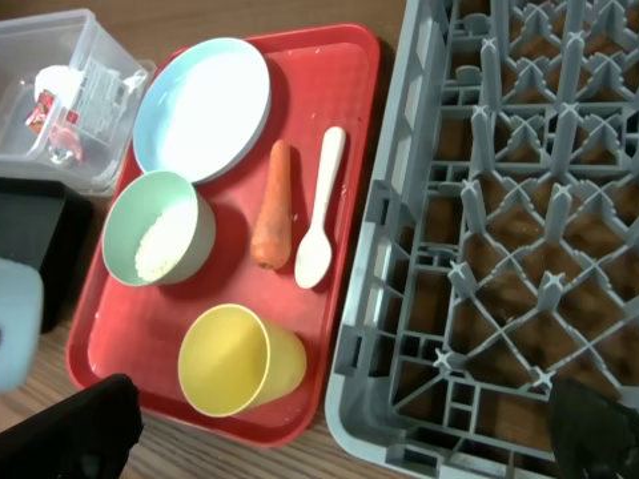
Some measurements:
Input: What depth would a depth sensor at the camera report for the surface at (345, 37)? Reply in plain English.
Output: It's 17.4 inches away.
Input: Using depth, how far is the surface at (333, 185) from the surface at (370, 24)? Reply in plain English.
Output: It comes to 7.3 inches.
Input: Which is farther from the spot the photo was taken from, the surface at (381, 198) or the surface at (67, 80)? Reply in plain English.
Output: The farther one is the surface at (67, 80).
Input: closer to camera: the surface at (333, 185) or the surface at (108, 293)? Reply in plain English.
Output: the surface at (333, 185)
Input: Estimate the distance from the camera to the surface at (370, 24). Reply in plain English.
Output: The depth is 17.6 inches.
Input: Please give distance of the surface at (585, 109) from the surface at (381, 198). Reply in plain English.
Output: Somewhere around 7.0 inches.
